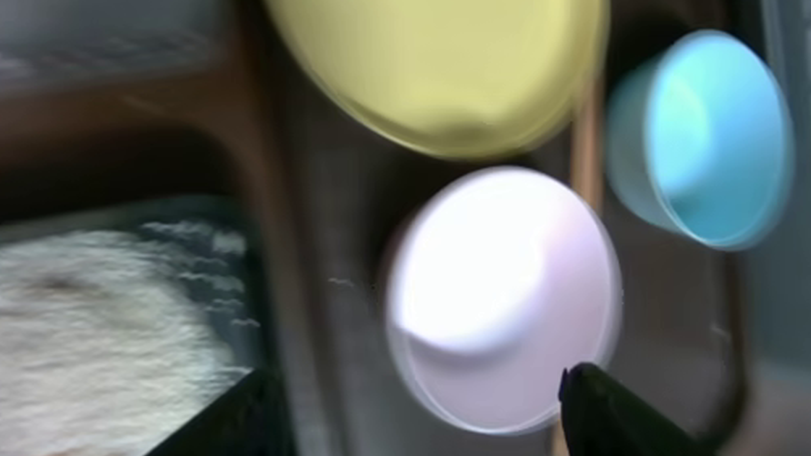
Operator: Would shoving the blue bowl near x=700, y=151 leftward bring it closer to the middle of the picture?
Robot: yes
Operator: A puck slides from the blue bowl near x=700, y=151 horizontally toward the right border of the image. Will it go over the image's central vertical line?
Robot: no
